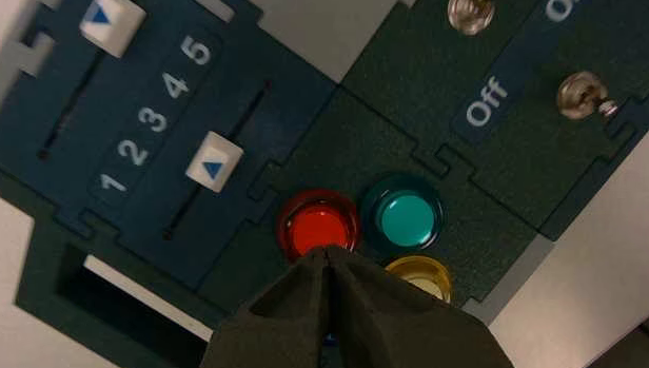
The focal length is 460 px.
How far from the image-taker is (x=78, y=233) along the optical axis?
0.173 m

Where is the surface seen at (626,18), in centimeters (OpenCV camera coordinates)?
(11.0, -6.1, 17.3)

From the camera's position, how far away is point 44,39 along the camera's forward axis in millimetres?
157

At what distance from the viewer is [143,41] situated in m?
0.161

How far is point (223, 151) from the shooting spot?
160 millimetres

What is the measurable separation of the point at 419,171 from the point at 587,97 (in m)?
0.067

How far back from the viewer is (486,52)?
171 mm

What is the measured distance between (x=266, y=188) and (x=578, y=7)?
5.22 inches

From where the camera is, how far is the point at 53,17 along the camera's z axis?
0.513ft

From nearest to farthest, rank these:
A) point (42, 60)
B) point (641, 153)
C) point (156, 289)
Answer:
point (42, 60) → point (156, 289) → point (641, 153)

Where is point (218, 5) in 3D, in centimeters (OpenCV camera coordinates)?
(-3.8, -6.4, 16.1)

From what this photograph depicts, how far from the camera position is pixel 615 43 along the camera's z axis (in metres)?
0.174

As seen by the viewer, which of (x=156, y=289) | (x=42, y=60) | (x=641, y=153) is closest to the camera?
(x=42, y=60)

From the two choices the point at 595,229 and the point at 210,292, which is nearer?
the point at 210,292

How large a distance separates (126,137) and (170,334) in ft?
0.303

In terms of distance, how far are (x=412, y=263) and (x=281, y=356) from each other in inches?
4.58

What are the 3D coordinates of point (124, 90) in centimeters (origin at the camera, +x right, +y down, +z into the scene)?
(-7.4, -3.5, 16.3)

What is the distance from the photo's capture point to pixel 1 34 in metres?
0.236

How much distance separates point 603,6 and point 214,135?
0.489 feet

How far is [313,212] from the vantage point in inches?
6.69

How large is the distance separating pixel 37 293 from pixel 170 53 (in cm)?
11.2

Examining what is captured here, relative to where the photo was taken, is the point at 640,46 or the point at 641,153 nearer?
the point at 640,46
